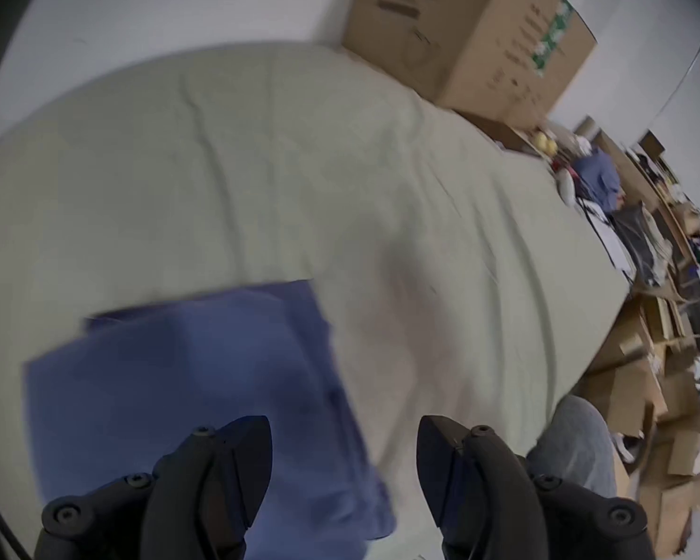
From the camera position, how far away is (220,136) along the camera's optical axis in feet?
0.91

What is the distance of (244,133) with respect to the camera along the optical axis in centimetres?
28.9

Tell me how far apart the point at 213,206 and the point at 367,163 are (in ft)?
0.60

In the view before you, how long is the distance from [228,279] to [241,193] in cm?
9.4

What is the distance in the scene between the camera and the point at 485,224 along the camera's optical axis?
308 mm

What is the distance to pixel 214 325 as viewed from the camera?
161 mm

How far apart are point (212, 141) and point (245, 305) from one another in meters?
0.23

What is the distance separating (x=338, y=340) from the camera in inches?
7.30

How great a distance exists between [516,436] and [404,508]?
12.2 cm

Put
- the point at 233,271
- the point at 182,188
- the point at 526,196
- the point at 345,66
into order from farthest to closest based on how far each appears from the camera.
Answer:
the point at 345,66
the point at 526,196
the point at 182,188
the point at 233,271

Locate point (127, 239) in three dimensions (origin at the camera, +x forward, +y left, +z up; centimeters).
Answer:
(18.0, 19.4, 4.0)

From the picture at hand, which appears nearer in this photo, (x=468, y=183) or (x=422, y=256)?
(x=422, y=256)

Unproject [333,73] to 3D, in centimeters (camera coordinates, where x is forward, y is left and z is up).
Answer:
(49.5, 3.5, 47.2)

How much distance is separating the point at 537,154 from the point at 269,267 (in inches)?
32.47

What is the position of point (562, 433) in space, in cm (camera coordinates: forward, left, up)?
(18.4, -21.9, -15.0)

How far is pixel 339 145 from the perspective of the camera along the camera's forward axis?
1.029 ft

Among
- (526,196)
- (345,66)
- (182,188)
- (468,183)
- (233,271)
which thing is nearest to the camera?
(233,271)

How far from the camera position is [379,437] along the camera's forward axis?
0.16 metres

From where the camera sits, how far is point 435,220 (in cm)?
28.2

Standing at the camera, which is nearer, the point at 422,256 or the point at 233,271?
the point at 233,271

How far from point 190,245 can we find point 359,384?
0.560 feet

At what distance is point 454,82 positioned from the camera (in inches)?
19.09

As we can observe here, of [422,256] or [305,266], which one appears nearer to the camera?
[305,266]
